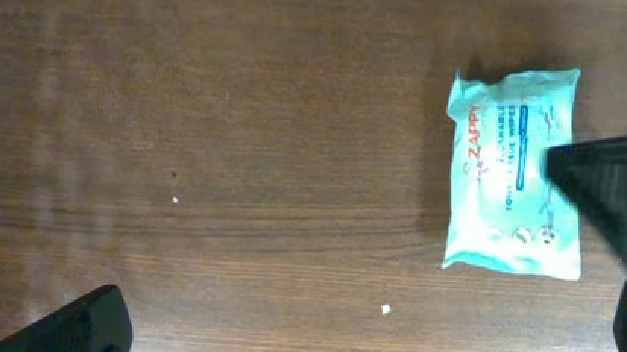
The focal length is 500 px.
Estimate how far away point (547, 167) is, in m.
0.233
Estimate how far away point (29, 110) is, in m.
0.314
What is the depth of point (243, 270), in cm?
31.9
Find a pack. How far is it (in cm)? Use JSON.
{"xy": [515, 172], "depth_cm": 28.0}
